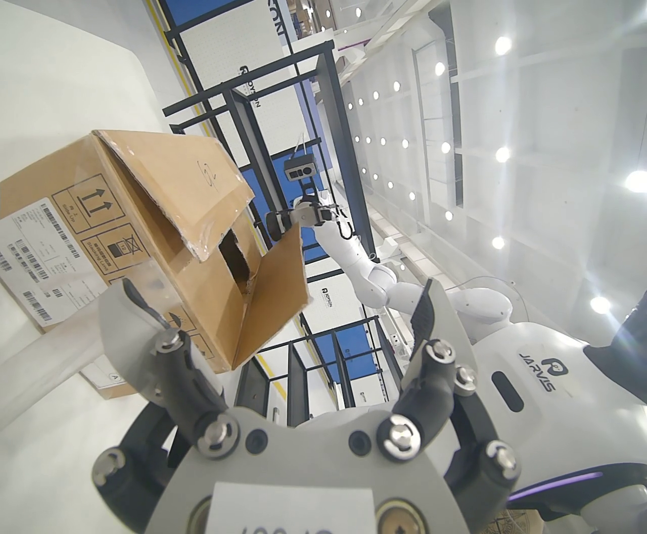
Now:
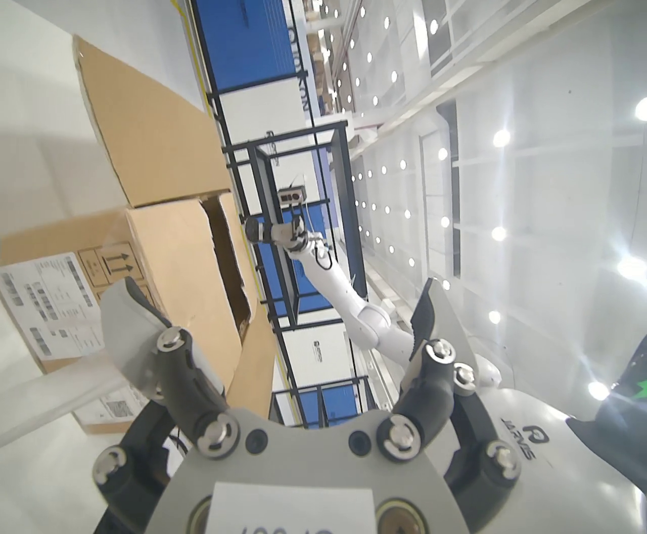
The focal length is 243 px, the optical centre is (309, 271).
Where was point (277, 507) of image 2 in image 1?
on the gripper
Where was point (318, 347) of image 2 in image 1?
[327, 293]
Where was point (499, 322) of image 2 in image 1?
[502, 247]
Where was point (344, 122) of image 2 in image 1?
[330, 44]
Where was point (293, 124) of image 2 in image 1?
[268, 53]
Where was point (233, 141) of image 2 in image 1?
[205, 86]
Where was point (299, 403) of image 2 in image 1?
[316, 346]
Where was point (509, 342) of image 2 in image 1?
[512, 266]
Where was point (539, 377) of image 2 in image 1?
[542, 297]
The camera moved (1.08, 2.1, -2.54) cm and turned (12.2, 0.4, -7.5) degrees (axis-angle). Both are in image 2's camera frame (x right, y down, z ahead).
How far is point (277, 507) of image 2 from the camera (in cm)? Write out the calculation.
Match in image 1: it moves with the camera, so can't triangulate
Estimated depth ~ 4.5 cm
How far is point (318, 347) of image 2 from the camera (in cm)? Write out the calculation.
Match in image 1: (327, 293)
Lens distortion: small
Without the rotation = (327, 293) rotated by (-12.2, -0.4, 7.5) degrees = (319, 349)
Parallax in y = 349 - 347 = 2 px, too small to triangulate
Estimated depth ~ 363.9 cm
